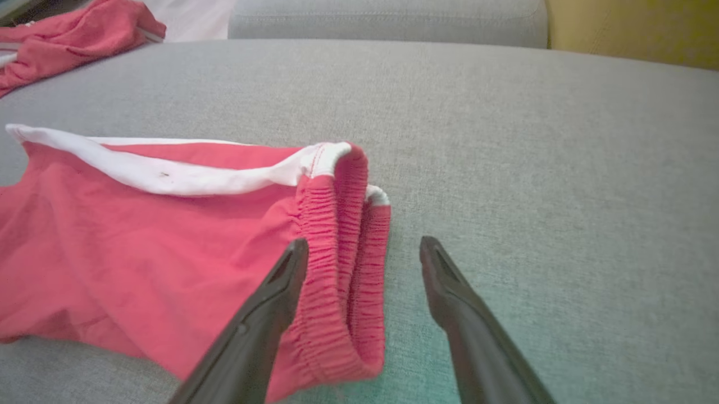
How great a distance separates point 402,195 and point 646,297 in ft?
0.455

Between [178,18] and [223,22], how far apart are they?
0.990 feet

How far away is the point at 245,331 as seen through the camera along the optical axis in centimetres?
6.8

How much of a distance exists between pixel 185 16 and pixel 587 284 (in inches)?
72.45

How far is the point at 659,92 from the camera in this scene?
8.79 inches

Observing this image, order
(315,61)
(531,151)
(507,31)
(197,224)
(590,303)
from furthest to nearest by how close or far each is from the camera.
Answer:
(507,31) → (315,61) → (531,151) → (197,224) → (590,303)

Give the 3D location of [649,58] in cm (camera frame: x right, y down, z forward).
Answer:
(36.7, -21.2, 32.7)

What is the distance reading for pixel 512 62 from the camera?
25.6cm

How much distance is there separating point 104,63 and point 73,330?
1.219 ft

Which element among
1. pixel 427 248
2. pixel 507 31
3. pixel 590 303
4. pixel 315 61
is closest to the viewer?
pixel 427 248

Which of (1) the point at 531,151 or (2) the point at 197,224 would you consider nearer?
(2) the point at 197,224

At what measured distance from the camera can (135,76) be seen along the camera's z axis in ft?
0.979

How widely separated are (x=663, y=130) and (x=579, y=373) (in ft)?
0.651

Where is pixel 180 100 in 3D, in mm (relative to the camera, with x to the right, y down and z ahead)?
(-169, -117, 256)

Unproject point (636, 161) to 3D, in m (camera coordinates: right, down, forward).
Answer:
(0.185, -0.042, 0.178)

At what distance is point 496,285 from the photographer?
144 mm

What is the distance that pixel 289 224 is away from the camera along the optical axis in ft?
0.422

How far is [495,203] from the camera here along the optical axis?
0.167 meters

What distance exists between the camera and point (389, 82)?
0.242m

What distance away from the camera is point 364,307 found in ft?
0.445

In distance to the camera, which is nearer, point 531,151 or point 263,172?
point 263,172

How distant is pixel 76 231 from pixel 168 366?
111 millimetres
